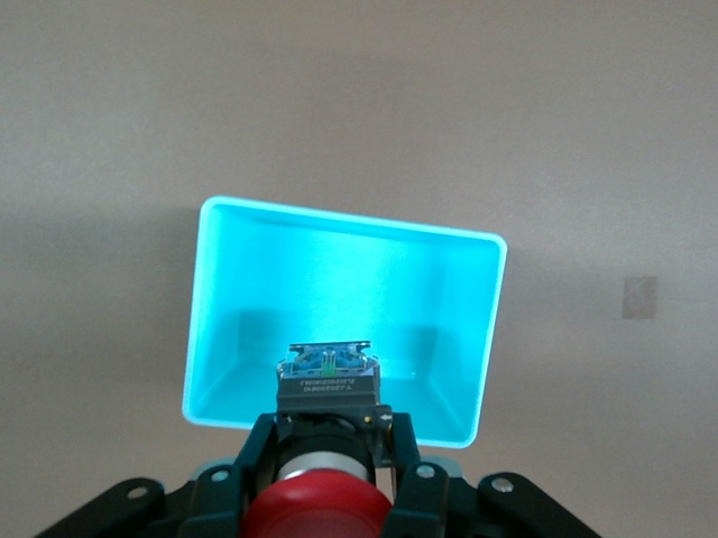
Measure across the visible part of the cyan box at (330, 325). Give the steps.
Actual size ≈ 14.1 cm
Edge pixels: (192, 308), (490, 345)
Size in the image = √((490 − 192)² + (345 − 308)²) = 300 px
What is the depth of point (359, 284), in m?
0.274
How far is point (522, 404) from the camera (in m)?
0.291
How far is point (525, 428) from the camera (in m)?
0.294
